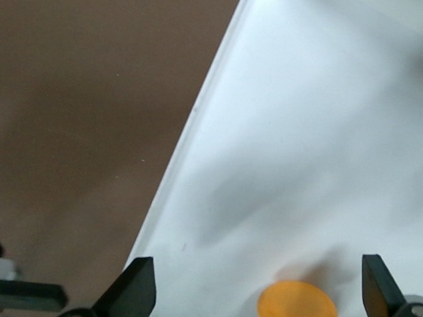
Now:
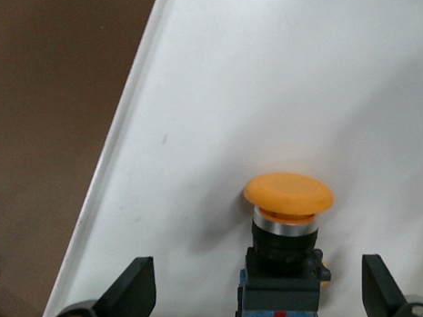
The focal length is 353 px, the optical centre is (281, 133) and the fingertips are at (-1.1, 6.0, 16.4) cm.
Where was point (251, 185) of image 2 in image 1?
[263, 304]
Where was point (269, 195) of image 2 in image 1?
out of view
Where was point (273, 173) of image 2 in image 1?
[281, 281]
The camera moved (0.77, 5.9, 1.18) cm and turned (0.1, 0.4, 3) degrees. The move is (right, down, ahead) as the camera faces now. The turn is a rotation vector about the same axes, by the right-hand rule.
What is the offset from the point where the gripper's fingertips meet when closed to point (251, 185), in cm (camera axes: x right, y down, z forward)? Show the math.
Same point in image 1: (263, 304)
Lens distortion: small
With the camera's turn undone = (263, 304) rotated by (-0.1, -0.4, -3) degrees = (270, 306)
Parallax in y = 306 − 185 = 121 px
Pixels from centre = 306 − 133 = 173 px
Depth = (focal length × move down − pixels from centre × move ahead) ÷ parallax = (353 × 5.9 − 173 × 1.18) ÷ 121 = (2082.7 − 204.14) ÷ 121 = 1878.56 ÷ 121 = 15.5 cm
Right of the camera = (x − centre x) × depth ÷ focal length = (251 − 281) × 15.5 ÷ 353 = -1.3 cm
Down from the camera = (y − centre y) × depth ÷ focal length = (185 − 133) × 15.5 ÷ 353 = 2.3 cm
Offset = (right, down, depth) − fingertips = (-1.3, 2.3, 15.5) − (-1.1, 6.0, 16.4) = (-0.2, -3.7, -0.9) cm
Would closing now pinch that exact spot? no
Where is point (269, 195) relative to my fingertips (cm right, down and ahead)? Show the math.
Same point in image 1: out of view, so can't triangulate
Depth ≈ 14.5 cm
Right of the camera = (x − centre x) × depth ÷ focal length = (269 − 281) × 14.5 ÷ 353 = -0.5 cm
Down from the camera = (y − centre y) × depth ÷ focal length = (195 − 133) × 14.5 ÷ 353 = 2.5 cm
Offset = (right, down, depth) − fingertips = (-0.5, 2.5, 14.5) − (-1.1, 6.0, 16.4) = (0.6, -3.5, -1.9) cm
Would closing now pinch that exact spot? no
